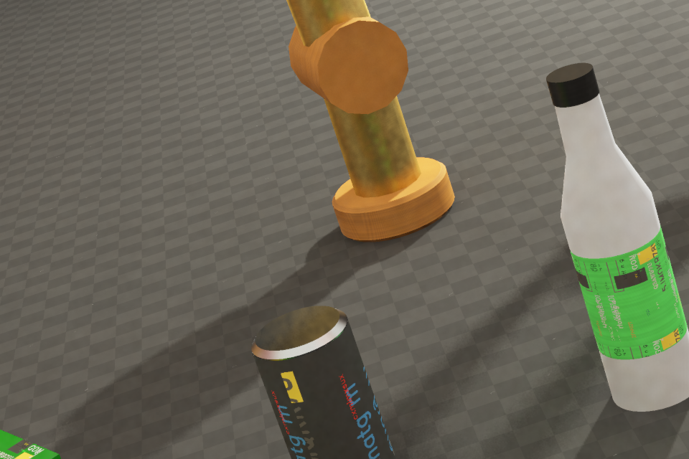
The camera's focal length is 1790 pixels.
What is the distance between the camera and the bottle @ x=619, y=253, in feet? A rough figure will do.
4 ft

Is the distance from the camera to the point at x=264, y=408 smaller than the distance from the camera to the point at x=556, y=178?
Yes

Does the point at x=404, y=211 appear closer to the camera than the point at x=668, y=320 in this picture?
No

Would the point at x=364, y=41 be more than 9.1 ft from the camera in this shot?
No

What's the camera's distance to the point at x=342, y=49, in feet? A rough figure will do.
5 ft

Distance of the point at x=242, y=311 from the lens, in feet? A rough figure will do.
5 ft

